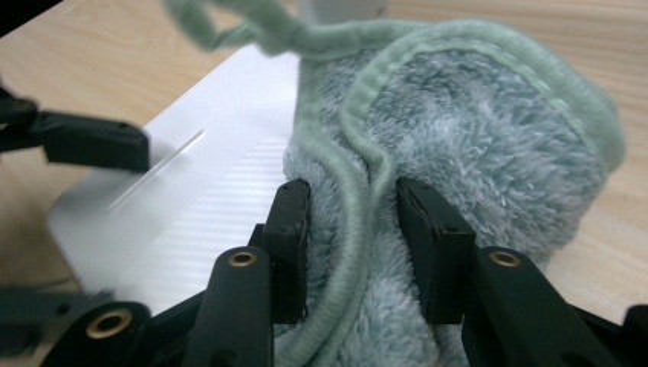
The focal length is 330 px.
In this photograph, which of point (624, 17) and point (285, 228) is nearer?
point (285, 228)

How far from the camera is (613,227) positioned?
0.369 ft

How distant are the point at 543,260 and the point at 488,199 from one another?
0.023 m

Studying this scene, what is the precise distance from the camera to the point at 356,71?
11.1cm

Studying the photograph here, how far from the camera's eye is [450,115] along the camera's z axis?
9.4 cm

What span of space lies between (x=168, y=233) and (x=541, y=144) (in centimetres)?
13.9

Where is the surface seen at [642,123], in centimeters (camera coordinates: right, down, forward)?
(12.8, -2.4, 13.2)

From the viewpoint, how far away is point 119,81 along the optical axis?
0.238 metres

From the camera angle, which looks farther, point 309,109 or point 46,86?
point 46,86

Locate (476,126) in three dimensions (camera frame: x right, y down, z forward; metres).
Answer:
(0.042, -0.016, 0.090)

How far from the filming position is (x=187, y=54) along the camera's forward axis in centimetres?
23.9

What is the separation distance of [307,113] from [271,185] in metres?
0.041

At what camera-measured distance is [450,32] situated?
9.3 cm

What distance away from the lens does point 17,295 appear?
0.299ft

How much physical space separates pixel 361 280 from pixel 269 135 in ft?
0.322

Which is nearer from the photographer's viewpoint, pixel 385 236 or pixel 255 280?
pixel 255 280

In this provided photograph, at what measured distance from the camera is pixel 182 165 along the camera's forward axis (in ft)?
0.540
